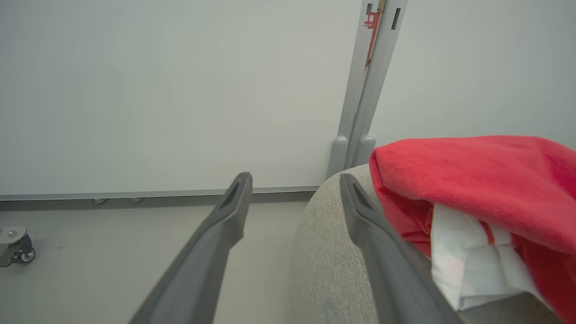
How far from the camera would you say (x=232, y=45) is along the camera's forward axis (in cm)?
37.0

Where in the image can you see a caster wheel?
[15, 247]

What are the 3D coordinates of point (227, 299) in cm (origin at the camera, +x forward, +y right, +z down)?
(41.1, -11.3, 25.9)

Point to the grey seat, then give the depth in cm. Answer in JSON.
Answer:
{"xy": [333, 257], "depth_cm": 19.1}

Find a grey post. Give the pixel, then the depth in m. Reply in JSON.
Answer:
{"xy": [366, 90], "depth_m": 0.449}

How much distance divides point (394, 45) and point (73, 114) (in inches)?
24.10

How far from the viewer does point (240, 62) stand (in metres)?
0.388

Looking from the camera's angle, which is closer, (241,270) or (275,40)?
(275,40)

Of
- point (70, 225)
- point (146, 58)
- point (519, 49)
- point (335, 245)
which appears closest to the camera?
point (335, 245)

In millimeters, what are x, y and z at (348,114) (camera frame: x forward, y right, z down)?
(473, 131, -100)

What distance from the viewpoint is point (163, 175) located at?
50.5cm

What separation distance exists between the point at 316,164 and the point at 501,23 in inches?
17.64

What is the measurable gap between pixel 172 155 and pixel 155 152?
3.4 cm

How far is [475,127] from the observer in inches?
20.27

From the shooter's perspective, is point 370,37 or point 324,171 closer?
point 370,37

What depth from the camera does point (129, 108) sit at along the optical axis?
16.06 inches

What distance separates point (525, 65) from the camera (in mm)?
434

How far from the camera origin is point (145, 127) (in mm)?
433

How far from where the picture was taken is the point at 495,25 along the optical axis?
0.387 m

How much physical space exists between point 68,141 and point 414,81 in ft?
2.326
